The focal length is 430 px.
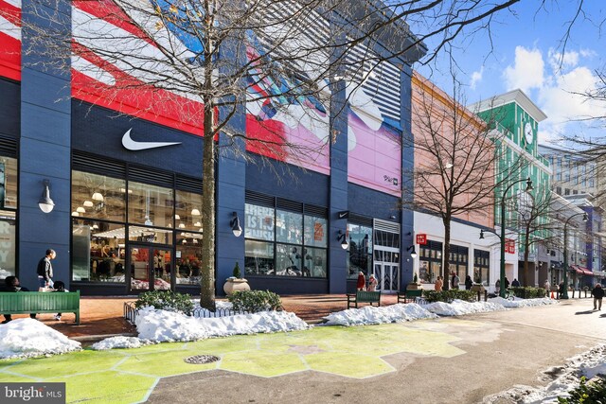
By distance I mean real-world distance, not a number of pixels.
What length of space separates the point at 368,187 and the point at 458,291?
10.7 m

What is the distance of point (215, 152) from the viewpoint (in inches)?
754

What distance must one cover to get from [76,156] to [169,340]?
9.66m

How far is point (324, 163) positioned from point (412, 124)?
11595 mm

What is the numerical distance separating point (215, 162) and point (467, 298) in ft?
44.9

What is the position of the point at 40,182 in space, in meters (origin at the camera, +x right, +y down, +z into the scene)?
(-8.69, -0.66, 14.20)

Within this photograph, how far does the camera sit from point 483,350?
9.71 meters

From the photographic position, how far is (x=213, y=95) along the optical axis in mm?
10344

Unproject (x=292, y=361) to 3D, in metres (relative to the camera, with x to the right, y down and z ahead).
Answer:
(-0.20, 2.90, 7.80)

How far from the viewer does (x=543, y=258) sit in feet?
189

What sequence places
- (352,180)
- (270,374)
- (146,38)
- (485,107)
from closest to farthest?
(270,374) → (146,38) → (352,180) → (485,107)

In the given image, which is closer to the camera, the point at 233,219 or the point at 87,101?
the point at 87,101

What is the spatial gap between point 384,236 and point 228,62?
72.1 feet

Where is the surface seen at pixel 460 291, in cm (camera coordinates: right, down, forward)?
(752, 429, 2050)

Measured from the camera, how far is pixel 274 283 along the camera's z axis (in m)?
22.4

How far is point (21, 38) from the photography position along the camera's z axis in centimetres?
1389

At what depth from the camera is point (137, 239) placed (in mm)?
17484

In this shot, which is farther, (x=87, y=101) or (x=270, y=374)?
(x=87, y=101)

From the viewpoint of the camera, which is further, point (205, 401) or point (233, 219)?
point (233, 219)

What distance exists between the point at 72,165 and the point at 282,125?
1100 centimetres

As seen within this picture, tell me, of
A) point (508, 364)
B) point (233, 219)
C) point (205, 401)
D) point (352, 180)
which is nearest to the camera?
point (205, 401)

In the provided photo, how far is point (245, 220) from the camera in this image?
21.4m

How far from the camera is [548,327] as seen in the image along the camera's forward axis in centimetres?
1468
